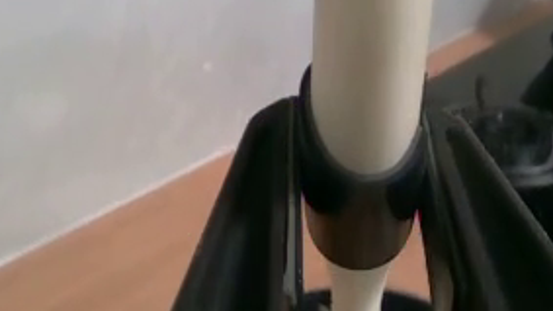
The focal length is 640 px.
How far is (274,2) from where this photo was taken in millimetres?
848

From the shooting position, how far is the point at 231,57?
2.720 feet

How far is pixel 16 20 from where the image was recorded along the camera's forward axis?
0.62 meters

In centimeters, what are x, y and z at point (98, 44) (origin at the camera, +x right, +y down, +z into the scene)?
(-18.8, -11.8, 68.8)

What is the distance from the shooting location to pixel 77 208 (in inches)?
29.20

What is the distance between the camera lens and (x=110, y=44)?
0.70 meters

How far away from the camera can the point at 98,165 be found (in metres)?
0.74

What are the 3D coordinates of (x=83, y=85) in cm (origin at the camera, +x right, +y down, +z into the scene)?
(-20.5, -7.5, 69.3)

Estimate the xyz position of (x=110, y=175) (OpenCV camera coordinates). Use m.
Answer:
(-0.194, 0.023, 0.762)

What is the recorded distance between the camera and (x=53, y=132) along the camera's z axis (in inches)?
27.12

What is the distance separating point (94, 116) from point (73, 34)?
0.10 meters

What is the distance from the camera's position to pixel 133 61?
2.388ft

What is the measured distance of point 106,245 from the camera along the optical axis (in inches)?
27.20

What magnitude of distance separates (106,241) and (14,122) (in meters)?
0.16
